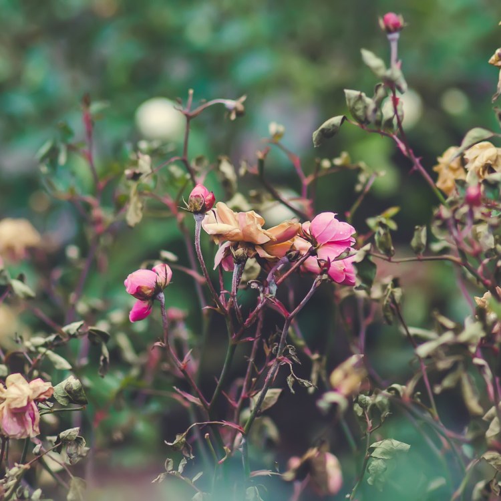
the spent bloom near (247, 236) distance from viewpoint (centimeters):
74
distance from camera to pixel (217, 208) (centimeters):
75
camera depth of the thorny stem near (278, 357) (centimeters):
74
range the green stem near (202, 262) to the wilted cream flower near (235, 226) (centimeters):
4
